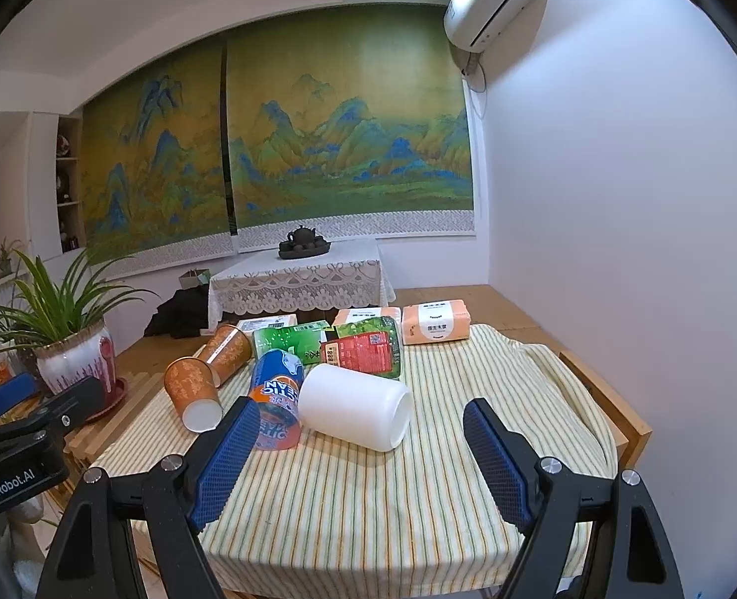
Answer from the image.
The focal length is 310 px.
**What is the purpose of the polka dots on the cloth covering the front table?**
The cloth has stripes, not polka dots.

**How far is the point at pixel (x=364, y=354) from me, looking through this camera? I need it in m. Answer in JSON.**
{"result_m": 0.369}

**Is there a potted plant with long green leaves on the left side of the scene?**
Yes, a potted plant with long green leaves stands on the left.

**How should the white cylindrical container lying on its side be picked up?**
Grip it gently around its curved sides and keep it steady so that it does not roll away.

